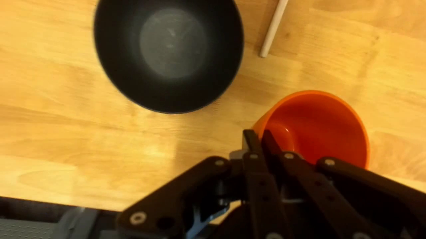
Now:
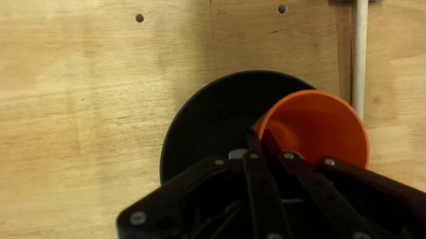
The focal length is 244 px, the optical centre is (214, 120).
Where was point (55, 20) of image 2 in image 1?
out of view
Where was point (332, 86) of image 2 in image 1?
[259, 12]
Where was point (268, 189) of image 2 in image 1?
on the gripper
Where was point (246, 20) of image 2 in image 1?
out of view
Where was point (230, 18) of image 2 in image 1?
out of view
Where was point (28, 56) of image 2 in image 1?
out of view
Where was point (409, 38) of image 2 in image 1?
out of view
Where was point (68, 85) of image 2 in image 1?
out of view
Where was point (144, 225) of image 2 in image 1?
on the gripper
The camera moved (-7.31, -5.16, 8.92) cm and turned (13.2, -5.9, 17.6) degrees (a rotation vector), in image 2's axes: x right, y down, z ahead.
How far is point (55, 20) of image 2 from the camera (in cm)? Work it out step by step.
In image 1: out of view, so can't triangulate
Estimated depth ≈ 27.4 cm
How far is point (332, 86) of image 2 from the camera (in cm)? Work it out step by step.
In image 1: (259, 12)
Lens distortion: small
Without the rotation = (259, 12) rotated by (-13.2, 5.9, -17.6) degrees = (256, 61)
Disparity in x = 256 − 332 = -76 px
Pixels from centre = 256 − 214 = 42 px
Depth = (focal length × move right − pixels from centre × move ahead) / disparity = (244 × (-7.31) − 42 × 8.92) / (-76) = (-1783.64 − 374.64) / (-76) = -2158.28 / (-76) = 28.4 cm
